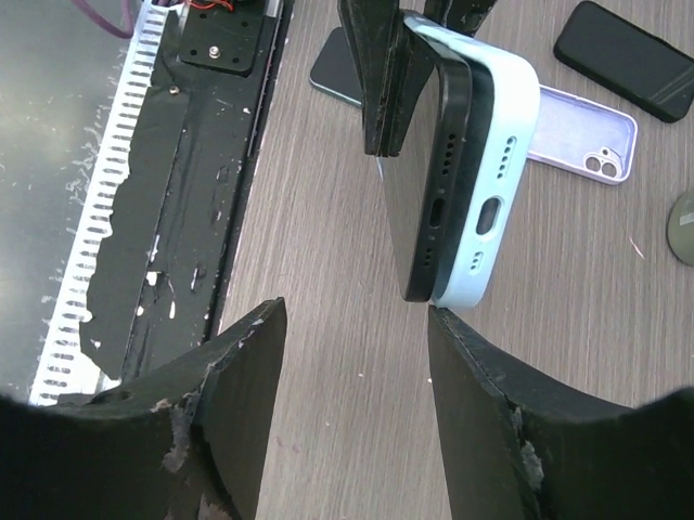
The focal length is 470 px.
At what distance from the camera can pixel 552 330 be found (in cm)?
42.5

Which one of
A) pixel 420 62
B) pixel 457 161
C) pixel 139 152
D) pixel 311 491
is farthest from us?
pixel 139 152

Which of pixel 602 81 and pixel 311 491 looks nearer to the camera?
pixel 311 491

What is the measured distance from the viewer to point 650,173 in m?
0.458

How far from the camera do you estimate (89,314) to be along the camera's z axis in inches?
15.92

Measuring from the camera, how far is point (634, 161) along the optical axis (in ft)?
1.507

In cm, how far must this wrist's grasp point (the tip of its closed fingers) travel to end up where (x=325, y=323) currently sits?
27.0

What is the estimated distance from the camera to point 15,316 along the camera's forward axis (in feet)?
1.313

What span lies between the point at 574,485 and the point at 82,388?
427 mm

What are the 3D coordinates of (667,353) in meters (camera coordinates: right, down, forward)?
(0.302, 0.088, 0.426)

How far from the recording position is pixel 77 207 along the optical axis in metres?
0.419

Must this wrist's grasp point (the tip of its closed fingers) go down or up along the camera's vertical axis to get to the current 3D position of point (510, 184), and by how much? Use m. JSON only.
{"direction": "up", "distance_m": 0.037}

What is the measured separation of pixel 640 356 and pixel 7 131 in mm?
614

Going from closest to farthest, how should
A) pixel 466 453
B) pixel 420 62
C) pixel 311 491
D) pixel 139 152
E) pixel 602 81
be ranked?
pixel 466 453 < pixel 420 62 < pixel 311 491 < pixel 139 152 < pixel 602 81

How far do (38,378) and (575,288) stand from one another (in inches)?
18.76

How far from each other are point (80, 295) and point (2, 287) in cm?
6.4

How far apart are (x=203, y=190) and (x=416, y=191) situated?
12.99 inches

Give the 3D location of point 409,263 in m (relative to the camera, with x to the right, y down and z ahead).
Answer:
(0.019, 0.001, 0.142)

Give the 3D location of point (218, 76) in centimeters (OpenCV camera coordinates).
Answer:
(-12.2, -17.5, 44.9)

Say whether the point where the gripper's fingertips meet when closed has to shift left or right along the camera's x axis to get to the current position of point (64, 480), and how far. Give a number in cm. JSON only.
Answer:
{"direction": "left", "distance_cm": 3.0}

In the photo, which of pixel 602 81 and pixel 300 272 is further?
pixel 602 81

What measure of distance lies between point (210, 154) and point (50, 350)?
0.215 meters

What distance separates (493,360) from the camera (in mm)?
96

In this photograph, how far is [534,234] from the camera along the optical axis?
44.0 cm

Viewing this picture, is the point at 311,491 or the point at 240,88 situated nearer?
the point at 311,491

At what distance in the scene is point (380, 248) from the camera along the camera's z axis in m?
0.430

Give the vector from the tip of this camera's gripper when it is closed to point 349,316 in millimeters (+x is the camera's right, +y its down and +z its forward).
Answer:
(0, 33, 268)
